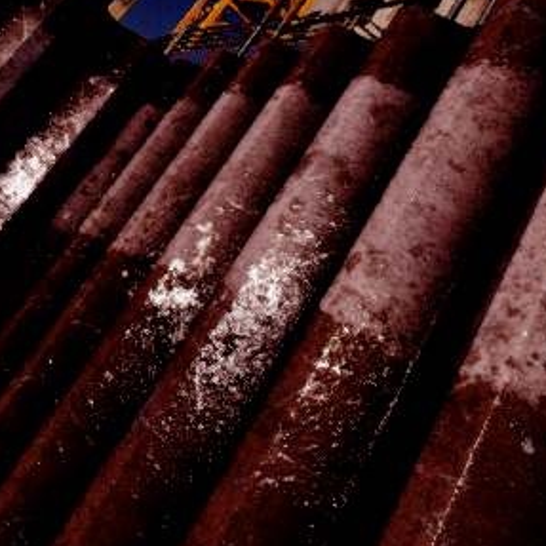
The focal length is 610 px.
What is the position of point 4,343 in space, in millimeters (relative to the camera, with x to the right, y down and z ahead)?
(-1175, 299, 3087)

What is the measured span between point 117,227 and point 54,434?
47.2 inches

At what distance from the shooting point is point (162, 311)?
2304 mm

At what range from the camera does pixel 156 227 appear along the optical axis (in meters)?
2.77

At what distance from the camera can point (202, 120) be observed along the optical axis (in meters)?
2.96

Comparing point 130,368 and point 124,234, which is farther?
point 124,234

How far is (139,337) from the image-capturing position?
7.52 ft

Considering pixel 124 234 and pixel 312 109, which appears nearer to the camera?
pixel 312 109

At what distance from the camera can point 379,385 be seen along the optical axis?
1460 millimetres

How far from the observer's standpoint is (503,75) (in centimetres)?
163

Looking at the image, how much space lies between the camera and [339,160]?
2.00 meters

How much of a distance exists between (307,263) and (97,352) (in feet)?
2.88

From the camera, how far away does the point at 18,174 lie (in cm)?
369

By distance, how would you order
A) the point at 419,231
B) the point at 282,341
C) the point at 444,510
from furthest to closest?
the point at 282,341, the point at 419,231, the point at 444,510

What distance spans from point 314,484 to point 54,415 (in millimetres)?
1202

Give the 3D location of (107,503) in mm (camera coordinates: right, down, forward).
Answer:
(-424, 610, 1822)

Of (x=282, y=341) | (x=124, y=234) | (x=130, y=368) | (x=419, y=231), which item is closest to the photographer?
(x=419, y=231)

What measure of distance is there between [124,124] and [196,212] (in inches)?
68.9

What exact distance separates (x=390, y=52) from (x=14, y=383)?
6.44 ft

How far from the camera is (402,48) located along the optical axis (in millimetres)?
2085

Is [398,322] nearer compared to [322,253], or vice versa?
[398,322]

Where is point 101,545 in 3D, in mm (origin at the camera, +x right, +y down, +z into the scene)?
(-428, 707, 1796)

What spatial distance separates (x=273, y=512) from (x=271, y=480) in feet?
0.22
